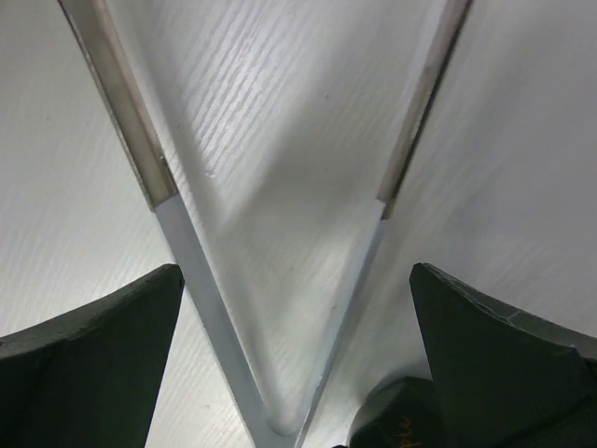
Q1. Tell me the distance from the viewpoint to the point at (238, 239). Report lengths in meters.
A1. The camera is 0.177 m from the point at (238, 239).

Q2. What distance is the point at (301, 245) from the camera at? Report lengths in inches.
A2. Its depth is about 6.8 in.

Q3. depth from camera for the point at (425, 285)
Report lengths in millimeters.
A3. It's about 133 mm away.

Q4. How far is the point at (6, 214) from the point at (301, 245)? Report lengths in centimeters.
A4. About 14.0 cm apart.

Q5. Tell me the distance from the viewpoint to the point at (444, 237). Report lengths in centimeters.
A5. Somewhere near 16.4 cm.

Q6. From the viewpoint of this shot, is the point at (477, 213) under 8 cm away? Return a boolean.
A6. False

